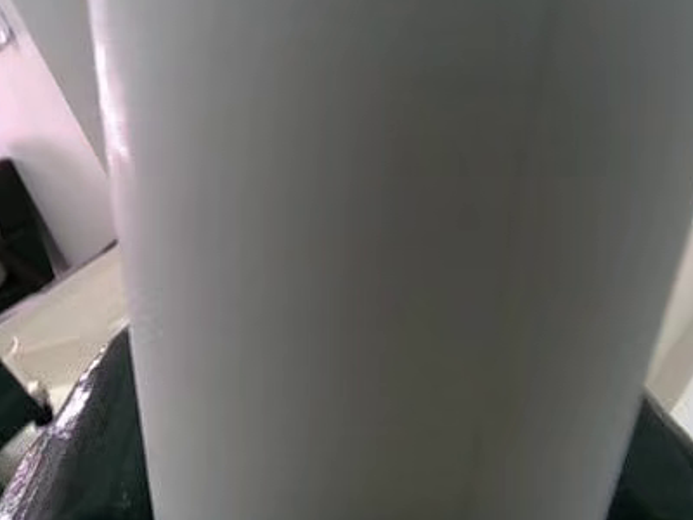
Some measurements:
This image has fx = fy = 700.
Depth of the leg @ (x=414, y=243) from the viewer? roughly 2.0 inches
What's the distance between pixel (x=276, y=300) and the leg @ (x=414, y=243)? roughly 0.5 inches
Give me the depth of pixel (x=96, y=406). roughly 2.5 inches
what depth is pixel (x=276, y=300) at roughly 2.1 inches
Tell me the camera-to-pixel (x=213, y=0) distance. roughly 1.8 inches
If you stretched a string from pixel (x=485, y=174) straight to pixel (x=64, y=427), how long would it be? roughly 1.7 inches
